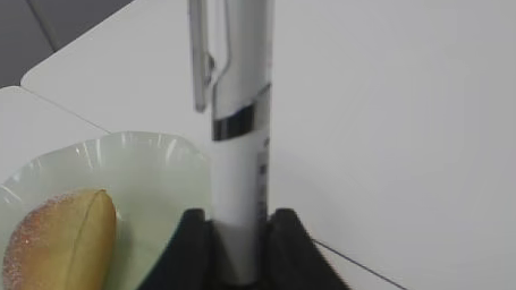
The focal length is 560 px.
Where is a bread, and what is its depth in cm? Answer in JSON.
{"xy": [59, 249], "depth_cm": 35.7}
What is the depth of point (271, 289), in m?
0.095
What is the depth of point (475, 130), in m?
0.427
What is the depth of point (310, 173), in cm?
43.7
